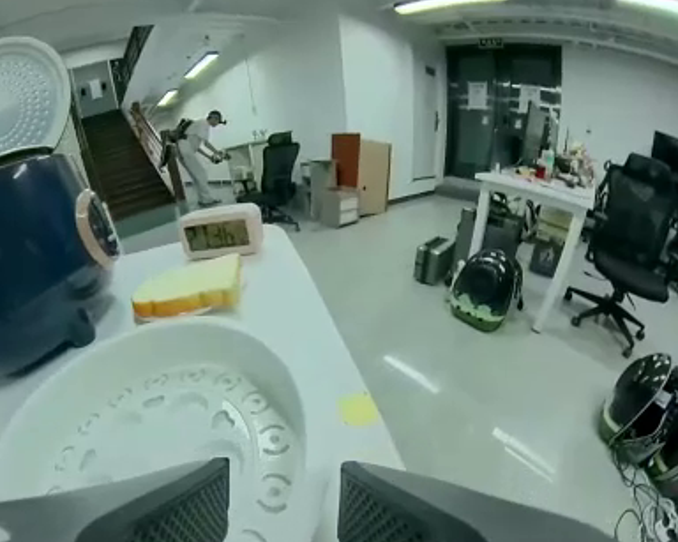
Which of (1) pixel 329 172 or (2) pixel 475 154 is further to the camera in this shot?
(2) pixel 475 154

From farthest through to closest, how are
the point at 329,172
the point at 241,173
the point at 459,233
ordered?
1. the point at 241,173
2. the point at 329,172
3. the point at 459,233

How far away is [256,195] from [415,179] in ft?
8.549

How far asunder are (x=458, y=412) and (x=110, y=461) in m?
1.138

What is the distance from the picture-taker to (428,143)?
435.8cm

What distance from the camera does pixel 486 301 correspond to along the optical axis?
1.351 meters

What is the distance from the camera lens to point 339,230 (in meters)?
2.951

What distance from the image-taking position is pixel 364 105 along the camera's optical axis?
10.299 feet

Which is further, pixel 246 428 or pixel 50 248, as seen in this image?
pixel 50 248

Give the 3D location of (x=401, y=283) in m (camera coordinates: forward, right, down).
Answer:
(1.889, 0.437, 0.079)

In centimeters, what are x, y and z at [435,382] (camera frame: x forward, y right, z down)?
(108.9, 43.4, 46.4)

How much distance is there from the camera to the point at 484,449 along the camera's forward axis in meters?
0.791

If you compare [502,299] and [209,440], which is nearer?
[209,440]

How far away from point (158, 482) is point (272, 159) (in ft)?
10.796

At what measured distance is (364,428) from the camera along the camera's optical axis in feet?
0.496

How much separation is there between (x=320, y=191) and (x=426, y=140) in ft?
7.657

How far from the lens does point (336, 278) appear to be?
77.25 inches

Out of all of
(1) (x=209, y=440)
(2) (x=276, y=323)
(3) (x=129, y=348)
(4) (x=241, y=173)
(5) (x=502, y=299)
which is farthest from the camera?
(4) (x=241, y=173)

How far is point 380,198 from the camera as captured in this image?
3.526 m

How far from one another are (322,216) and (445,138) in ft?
10.165

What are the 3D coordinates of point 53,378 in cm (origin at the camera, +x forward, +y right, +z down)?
(11.7, -20.8, 6.8)

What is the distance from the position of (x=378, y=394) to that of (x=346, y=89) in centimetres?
317.3

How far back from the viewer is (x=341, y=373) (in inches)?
7.61
